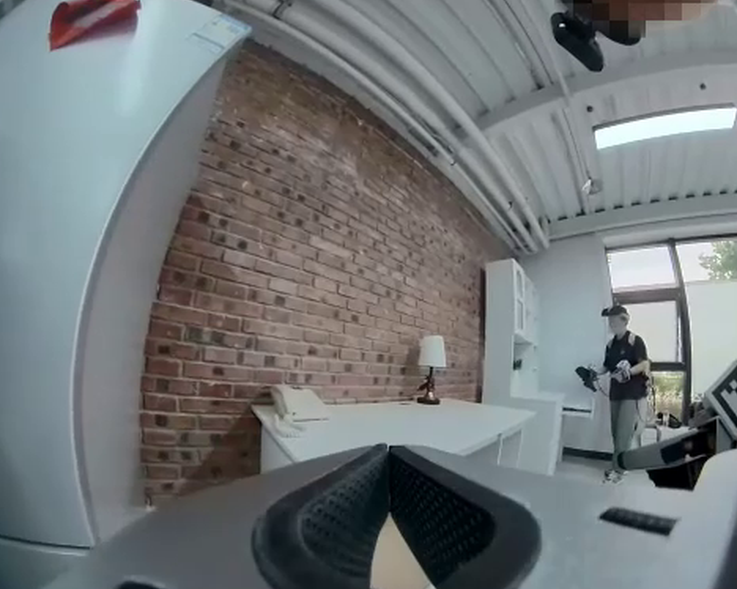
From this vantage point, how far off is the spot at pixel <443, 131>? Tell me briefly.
5 feet.
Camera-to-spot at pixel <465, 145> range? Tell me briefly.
It's about 5 feet away.
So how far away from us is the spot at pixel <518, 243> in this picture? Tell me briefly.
The spot at pixel <518, 243> sits about 9 feet away.
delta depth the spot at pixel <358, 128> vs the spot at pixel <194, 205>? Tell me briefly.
Looks like 2 feet.
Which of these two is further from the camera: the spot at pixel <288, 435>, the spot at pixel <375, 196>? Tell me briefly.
Probably the spot at pixel <375, 196>.
